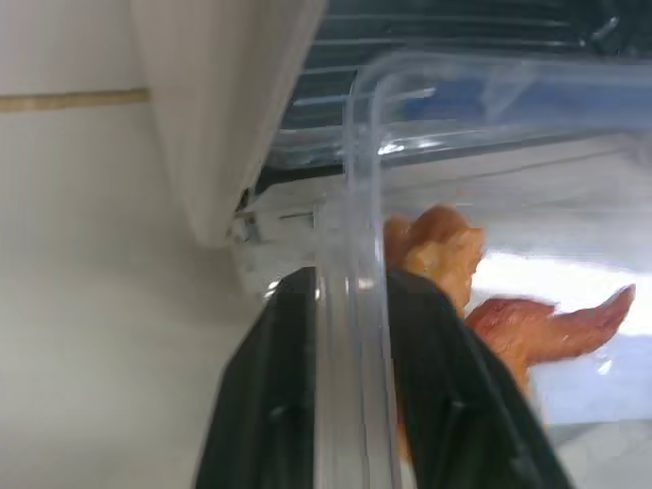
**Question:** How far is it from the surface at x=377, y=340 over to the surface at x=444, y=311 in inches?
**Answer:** 0.6 inches

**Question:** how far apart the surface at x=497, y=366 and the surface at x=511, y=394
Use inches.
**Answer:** 0.2 inches

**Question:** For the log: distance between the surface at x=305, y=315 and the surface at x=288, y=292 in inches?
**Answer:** 0.3 inches

